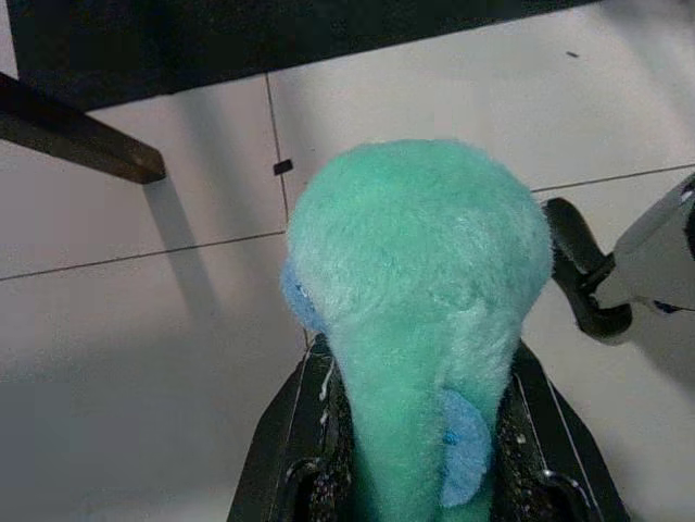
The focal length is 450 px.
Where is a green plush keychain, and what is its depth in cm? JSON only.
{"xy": [418, 315], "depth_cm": 6.9}
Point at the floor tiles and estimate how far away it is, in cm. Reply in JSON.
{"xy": [142, 327], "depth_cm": 63.9}
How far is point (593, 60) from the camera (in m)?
0.59
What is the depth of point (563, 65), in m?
0.59
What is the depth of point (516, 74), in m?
0.60
